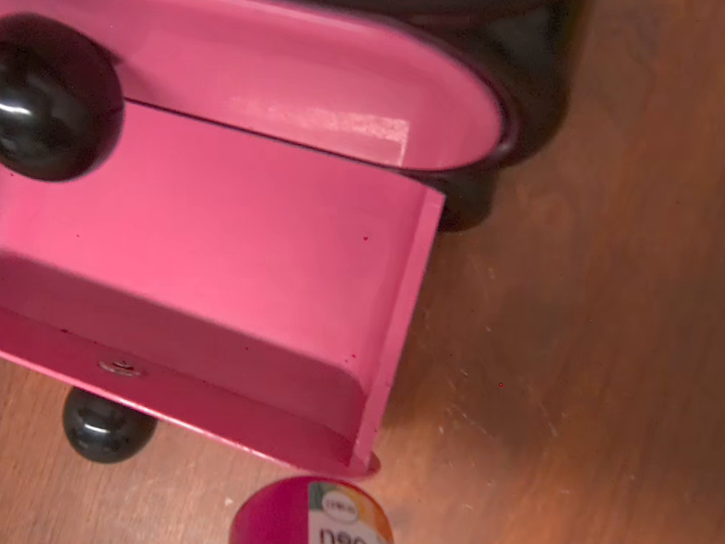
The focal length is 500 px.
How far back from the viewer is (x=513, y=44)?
0.08m

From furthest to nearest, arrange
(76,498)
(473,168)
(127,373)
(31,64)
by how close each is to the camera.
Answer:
(76,498), (127,373), (473,168), (31,64)

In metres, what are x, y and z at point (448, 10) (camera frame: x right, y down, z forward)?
(0.011, -0.031, 0.069)

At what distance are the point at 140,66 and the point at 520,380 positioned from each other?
147 millimetres

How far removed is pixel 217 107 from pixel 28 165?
4.4cm

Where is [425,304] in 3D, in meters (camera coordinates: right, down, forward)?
(0.022, 0.012, 0.184)

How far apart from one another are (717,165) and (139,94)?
18.8 cm

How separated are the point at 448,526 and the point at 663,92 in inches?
6.33

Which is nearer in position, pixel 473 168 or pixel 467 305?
pixel 473 168

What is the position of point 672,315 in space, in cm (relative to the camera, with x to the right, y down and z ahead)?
(10.5, 1.5, 18.0)

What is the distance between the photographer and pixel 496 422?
0.582 feet

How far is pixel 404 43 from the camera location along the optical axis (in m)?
0.08

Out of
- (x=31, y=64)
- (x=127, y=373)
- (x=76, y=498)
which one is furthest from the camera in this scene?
(x=76, y=498)

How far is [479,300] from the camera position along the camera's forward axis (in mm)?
183

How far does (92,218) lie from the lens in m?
0.18

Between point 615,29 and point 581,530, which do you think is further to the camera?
point 615,29

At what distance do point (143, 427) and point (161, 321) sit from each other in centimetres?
3.9

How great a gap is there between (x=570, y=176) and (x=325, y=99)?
118 mm

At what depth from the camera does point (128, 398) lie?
14.5 cm

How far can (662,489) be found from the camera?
0.17 meters

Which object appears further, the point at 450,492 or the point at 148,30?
the point at 450,492

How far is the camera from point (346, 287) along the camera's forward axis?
0.18 metres

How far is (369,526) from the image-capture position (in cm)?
7.7
